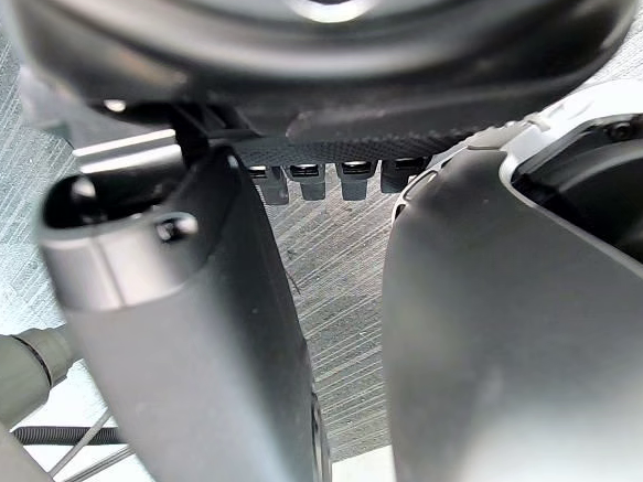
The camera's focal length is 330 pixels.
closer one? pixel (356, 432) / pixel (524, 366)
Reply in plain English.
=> Comparing how far pixel (356, 432) and pixel (524, 366) are from the camera, the nearer is pixel (524, 366).
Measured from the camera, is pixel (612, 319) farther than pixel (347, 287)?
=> Nope
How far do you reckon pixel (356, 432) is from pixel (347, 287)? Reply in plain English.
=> The direct distance between pixel (356, 432) and pixel (347, 287) works out to 16.1in.
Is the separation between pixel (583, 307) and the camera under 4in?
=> Yep
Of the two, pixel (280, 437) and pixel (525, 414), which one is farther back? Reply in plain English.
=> Of the pair pixel (280, 437) and pixel (525, 414), the one farther out is pixel (525, 414).
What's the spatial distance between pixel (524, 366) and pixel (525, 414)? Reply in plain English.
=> The real-world distance between pixel (524, 366) and pixel (525, 414) is approximately 0.8in.
